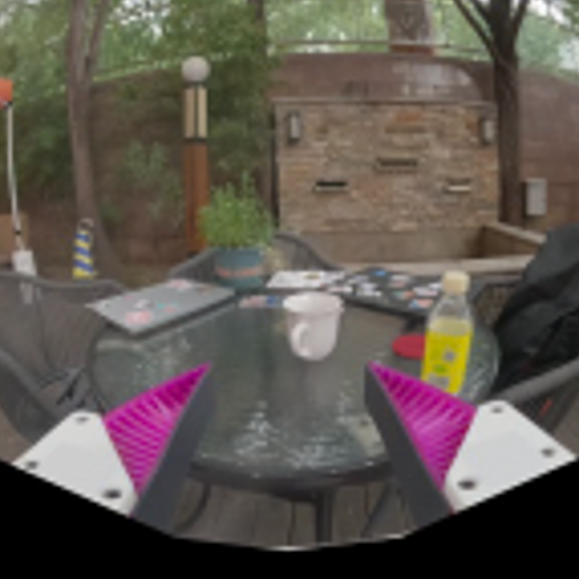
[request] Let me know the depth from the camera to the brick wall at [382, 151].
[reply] 130.7 inches
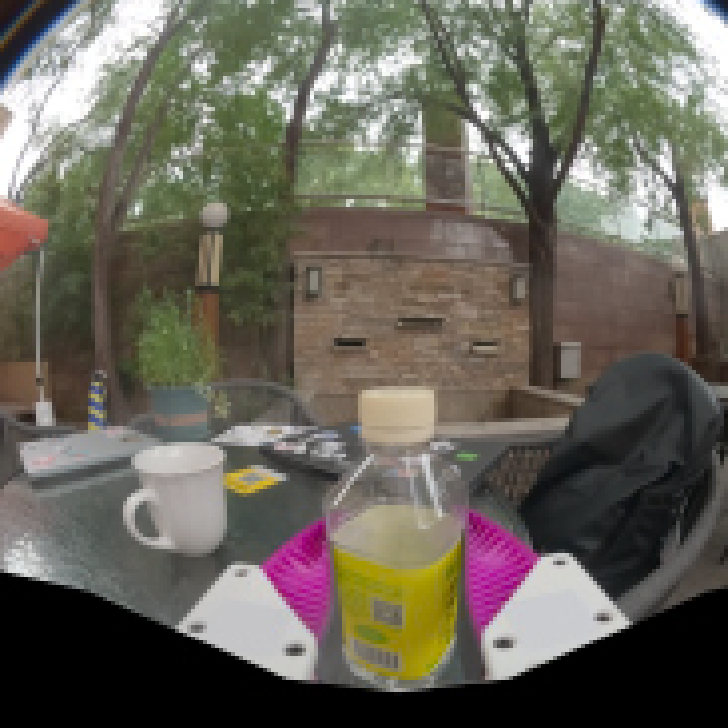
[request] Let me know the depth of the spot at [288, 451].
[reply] 21.6 inches
